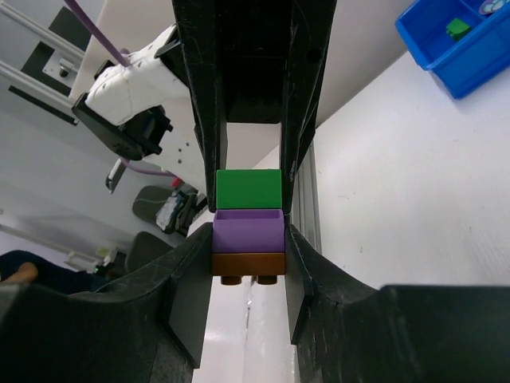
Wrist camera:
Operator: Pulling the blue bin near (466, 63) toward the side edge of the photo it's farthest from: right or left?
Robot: Left.
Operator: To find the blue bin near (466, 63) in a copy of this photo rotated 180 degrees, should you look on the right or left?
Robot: Left.
